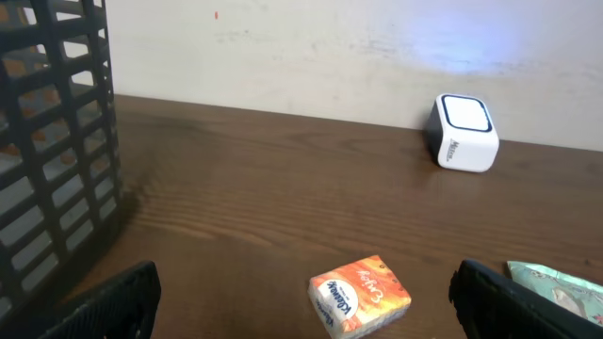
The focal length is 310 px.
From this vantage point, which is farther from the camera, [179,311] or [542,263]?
[542,263]

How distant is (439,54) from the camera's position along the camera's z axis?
532mm

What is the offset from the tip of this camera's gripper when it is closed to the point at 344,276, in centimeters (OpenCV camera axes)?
(3.5, 5.5, 16.0)

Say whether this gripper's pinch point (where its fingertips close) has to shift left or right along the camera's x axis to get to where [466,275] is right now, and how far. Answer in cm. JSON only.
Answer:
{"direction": "right", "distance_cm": 5.0}

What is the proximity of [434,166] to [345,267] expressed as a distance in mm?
301

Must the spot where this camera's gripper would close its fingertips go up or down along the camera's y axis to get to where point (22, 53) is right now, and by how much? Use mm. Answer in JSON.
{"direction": "up", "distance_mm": 101}

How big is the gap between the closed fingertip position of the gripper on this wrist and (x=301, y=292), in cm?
19.4

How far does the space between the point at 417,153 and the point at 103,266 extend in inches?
18.38

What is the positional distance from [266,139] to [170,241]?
246 millimetres

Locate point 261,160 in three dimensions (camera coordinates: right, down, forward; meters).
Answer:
(-0.062, -0.014, 0.451)

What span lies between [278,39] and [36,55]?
16.16 inches

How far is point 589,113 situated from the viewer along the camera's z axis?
1.853 feet

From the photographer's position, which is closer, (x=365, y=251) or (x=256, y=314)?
(x=256, y=314)

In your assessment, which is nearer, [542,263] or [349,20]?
[542,263]

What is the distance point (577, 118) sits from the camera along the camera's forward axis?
57.1 centimetres

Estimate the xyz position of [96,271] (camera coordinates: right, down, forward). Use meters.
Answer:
(-0.182, 0.089, 0.267)

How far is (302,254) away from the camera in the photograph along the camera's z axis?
1.019 feet

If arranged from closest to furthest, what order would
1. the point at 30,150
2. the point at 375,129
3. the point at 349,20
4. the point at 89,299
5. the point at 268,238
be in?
1. the point at 89,299
2. the point at 30,150
3. the point at 268,238
4. the point at 349,20
5. the point at 375,129

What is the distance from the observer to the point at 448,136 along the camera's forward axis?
460mm

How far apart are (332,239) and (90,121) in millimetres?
244

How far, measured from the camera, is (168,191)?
0.368 m

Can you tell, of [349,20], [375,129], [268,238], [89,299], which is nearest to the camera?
[89,299]

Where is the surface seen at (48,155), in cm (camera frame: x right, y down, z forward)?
(-16.3, -0.9, 19.4)

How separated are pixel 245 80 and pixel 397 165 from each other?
32.2 centimetres

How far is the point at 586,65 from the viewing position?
522mm

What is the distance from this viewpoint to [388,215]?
0.378 metres

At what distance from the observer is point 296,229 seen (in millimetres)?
341
